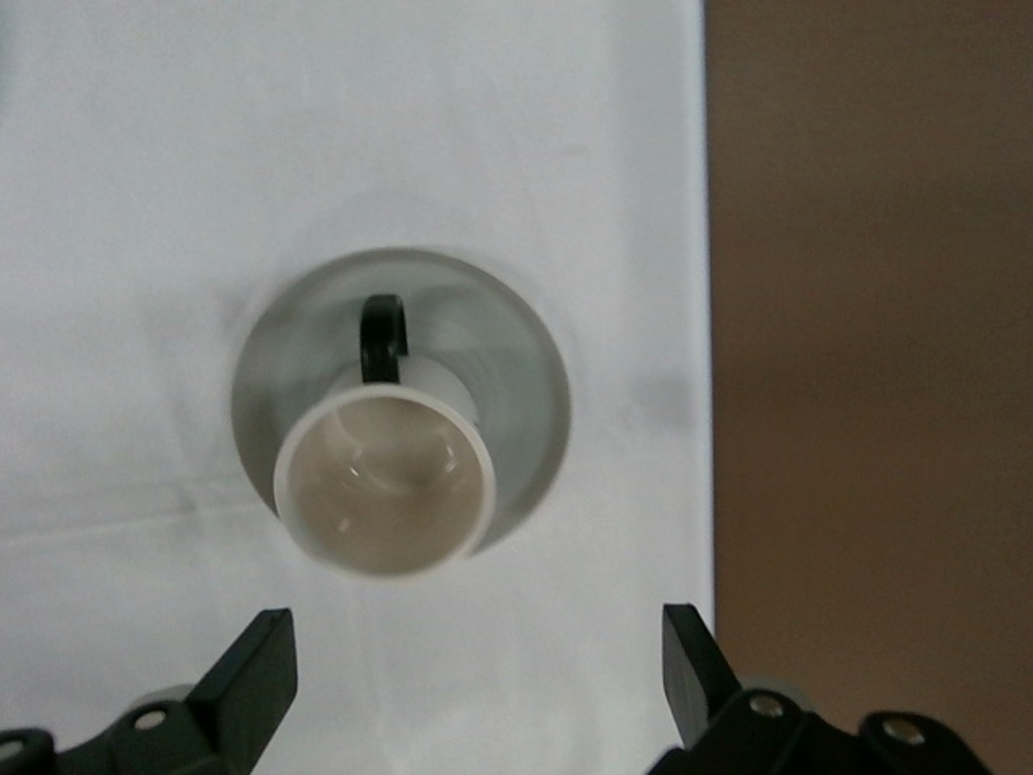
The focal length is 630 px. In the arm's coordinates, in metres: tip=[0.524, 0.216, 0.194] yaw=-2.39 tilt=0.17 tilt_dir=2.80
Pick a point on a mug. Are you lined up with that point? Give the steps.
Mug: pixel (384, 475)
Where the gripper would land: (472, 450)
Offset right in the picture ≈ -0.049 m
Offset up in the picture ≈ -0.036 m
Picture right, in the arm's axes = (cos(yaw), sin(yaw)) = (cos(-2.39), sin(-2.39)) = (-0.731, -0.683)
Picture up, in the arm's axes = (-sin(yaw), cos(yaw)) = (0.683, -0.731)
Move = offset right × picture right + offset up × picture up = -0.049 × (-0.731, -0.683) + (-0.036) × (0.683, -0.731) = (0.011, 0.060) m
New position = tip + move = (0.524, 0.216) + (0.011, 0.060) = (0.535, 0.276) m
Length of the move = √(0.011² + 0.060²) = 0.061 m
Lined up (within 0.02 m)? 0.061 ≥ 0.02, so no
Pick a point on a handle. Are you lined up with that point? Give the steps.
Handle: pixel (381, 331)
Where the gripper would land: (472, 450)
Offset right in the picture ≈ -0.039 m
Offset up in the picture ≈ 0.052 m
Picture right, in the arm's axes = (cos(yaw), sin(yaw)) = (cos(-2.39), sin(-2.39)) = (-0.731, -0.683)
Picture up, in the arm's axes = (-sin(yaw), cos(yaw)) = (0.683, -0.731)
Move = offset right × picture right + offset up × picture up = -0.039 × (-0.731, -0.683) + 0.052 × (0.683, -0.731) = (0.064, -0.011) m
New position = tip + move = (0.524, 0.216) + (0.064, -0.011) = (0.588, 0.205) m
Length of the move = √(0.064² + (-0.011)²) = 0.065 m
Lined up (within 0.02 m)? 0.065 ≥ 0.02, so no
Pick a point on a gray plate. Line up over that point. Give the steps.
Gray plate: pixel (468, 322)
Where the gripper would land: (472, 450)
Offset right in the picture ≈ 0.000 m
Offset up in the picture ≈ 0.048 m
Picture right, in the arm's axes = (cos(yaw), sin(yaw)) = (cos(-2.39), sin(-2.39)) = (-0.731, -0.683)
Picture up, in the arm's axes = (-sin(yaw), cos(yaw)) = (0.683, -0.731)
Move = offset right × picture right + offset up × picture up = 0.000 × (-0.731, -0.683) + 0.048 × (0.683, -0.731) = (0.033, -0.035) m
New position = tip + move = (0.524, 0.216) + (0.033, -0.035) = (0.557, 0.181) m
Length of the move = √(0.033² + (-0.035)²) = 0.048 m
Lined up before the move (within 0.02 m)? 0.048 ≥ 0.02, so no
